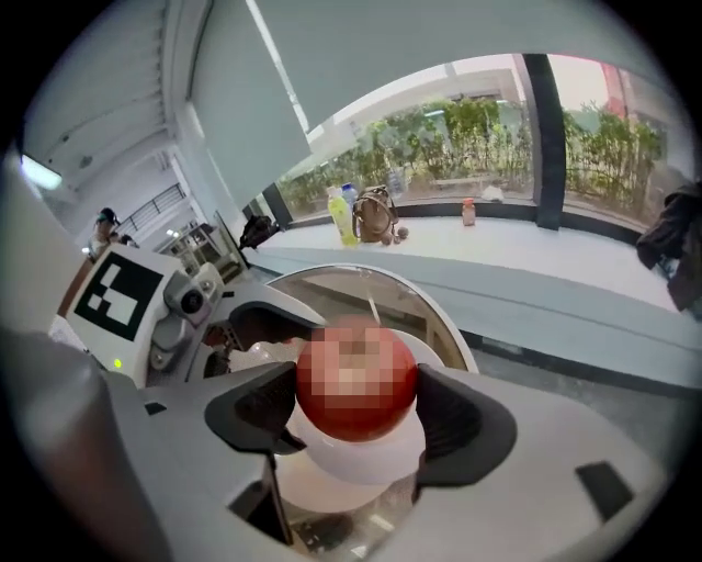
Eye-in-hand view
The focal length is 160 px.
Query: Give me the depth of point <427, 280>.
Result: 50.0 cm
Query: Give me the depth of point <383, 221>.
Result: 60.0 cm
Query: Give me the depth of point <354, 223>.
Result: 59.6 cm
Query: Give me the depth of point <261, 332>.
Result: 17.5 cm
